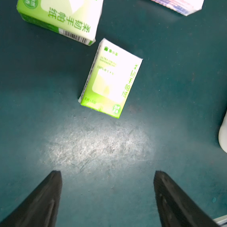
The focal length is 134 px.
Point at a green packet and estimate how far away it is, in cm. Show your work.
Location: (110, 79)
Edges: (90, 70), (131, 86)
Apparent size = sqrt((131 - 90)^2 + (86 - 70)^2) = 44 px
Real size: about 5.1 cm
Depth = focal length * real size / apparent size = 134 * 5.1 / 44 = 15.5 cm
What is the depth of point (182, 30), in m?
0.190
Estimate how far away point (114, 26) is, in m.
0.165
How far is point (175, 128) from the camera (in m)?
0.222
